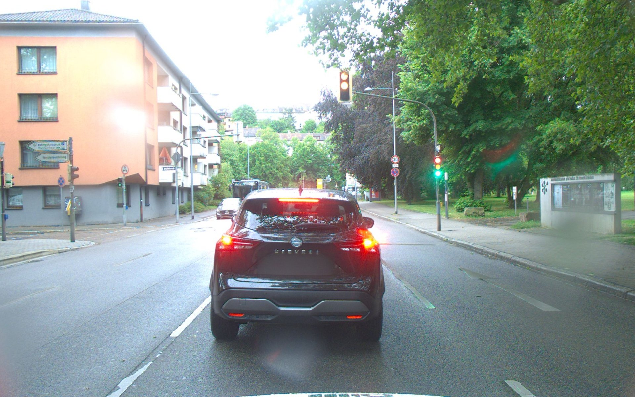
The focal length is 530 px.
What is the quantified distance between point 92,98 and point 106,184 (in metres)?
5.13

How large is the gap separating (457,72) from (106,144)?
2403 cm

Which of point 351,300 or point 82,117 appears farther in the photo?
point 82,117

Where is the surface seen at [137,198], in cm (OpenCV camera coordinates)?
(-1207, 20, 3475)

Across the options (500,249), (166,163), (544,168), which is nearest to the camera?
(500,249)

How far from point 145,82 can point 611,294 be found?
3225cm

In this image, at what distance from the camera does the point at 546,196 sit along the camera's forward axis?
20.6 metres

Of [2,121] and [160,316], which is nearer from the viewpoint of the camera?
[160,316]

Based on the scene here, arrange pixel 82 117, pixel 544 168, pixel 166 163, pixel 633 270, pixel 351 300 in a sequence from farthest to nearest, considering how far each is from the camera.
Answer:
pixel 166 163 > pixel 82 117 > pixel 544 168 > pixel 633 270 > pixel 351 300

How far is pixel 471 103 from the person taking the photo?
33101 mm

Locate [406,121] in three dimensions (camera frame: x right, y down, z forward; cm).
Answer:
(537, -451, 3437)

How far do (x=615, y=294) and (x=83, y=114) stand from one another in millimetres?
31907

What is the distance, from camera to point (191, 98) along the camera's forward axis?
53426 millimetres

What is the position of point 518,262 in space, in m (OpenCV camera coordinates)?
(4.79, 1.57, 13.10)

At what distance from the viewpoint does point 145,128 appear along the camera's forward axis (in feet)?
115

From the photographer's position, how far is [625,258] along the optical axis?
11521 millimetres

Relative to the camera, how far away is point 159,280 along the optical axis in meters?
10.0

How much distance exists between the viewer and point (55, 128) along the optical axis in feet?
108

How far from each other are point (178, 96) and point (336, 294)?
3887 centimetres

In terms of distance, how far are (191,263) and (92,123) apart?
24126mm

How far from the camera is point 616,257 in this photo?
1164cm

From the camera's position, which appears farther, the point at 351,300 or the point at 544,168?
the point at 544,168

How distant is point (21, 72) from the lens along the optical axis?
3304 cm
